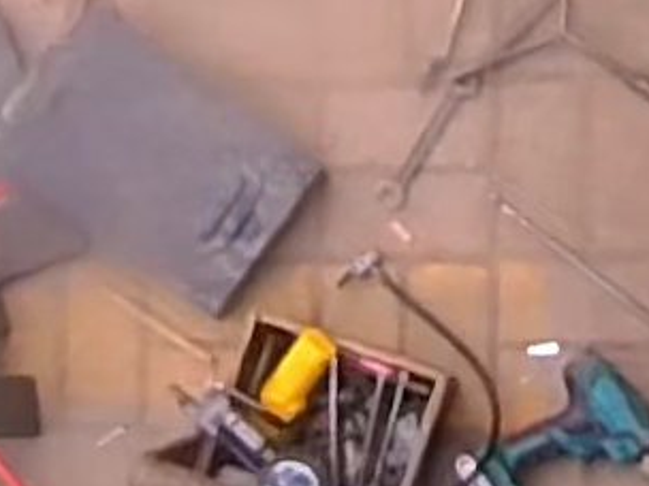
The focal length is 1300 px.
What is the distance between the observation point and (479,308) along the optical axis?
1.41 metres

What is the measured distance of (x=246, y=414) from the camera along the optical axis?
1.35 metres

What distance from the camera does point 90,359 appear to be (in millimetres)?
1482

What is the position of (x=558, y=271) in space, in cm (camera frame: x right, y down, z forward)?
(25.3, 3.1, 139.7)

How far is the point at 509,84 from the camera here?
141.9 centimetres

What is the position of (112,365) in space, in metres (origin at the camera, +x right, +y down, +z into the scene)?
(-0.238, 0.138, 1.473)

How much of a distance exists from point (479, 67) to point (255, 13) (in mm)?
268

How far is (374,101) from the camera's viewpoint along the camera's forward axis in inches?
56.71

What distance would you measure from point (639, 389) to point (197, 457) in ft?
1.54

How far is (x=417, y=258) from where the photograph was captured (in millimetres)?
1427

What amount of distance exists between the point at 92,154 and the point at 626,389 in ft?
2.10

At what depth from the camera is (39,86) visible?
4.932 feet

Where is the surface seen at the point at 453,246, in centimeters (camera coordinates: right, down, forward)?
(14.2, 0.4, 142.2)

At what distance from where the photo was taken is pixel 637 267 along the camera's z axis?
54.04 inches

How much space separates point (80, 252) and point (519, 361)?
50.8cm

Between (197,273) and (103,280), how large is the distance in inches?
5.09

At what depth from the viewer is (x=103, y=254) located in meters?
1.47

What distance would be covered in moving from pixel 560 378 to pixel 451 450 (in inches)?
5.60
